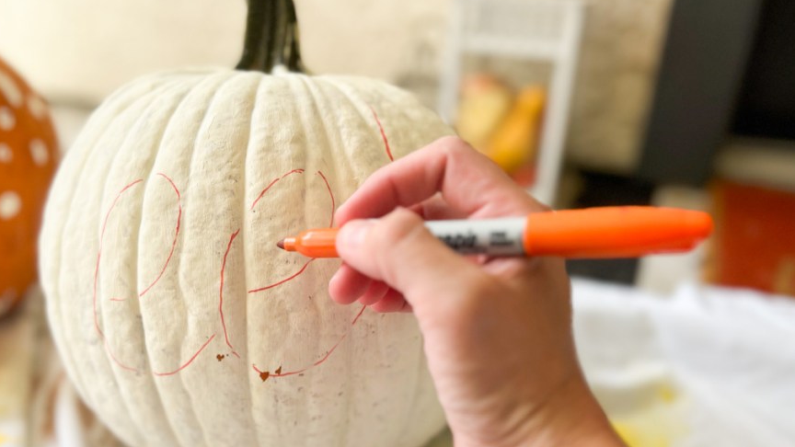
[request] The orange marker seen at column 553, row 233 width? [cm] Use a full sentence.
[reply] To grasp the orange marker seen at column 553, row 233, the gripper must open about 1.3 cm.
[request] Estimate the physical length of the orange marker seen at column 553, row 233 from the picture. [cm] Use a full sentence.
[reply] End to end, the orange marker seen at column 553, row 233 spans about 13.9 cm.
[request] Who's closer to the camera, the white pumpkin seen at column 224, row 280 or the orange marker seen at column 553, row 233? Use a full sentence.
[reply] In the comparison between the white pumpkin seen at column 224, row 280 and the orange marker seen at column 553, row 233, the closer to the camera is the orange marker.
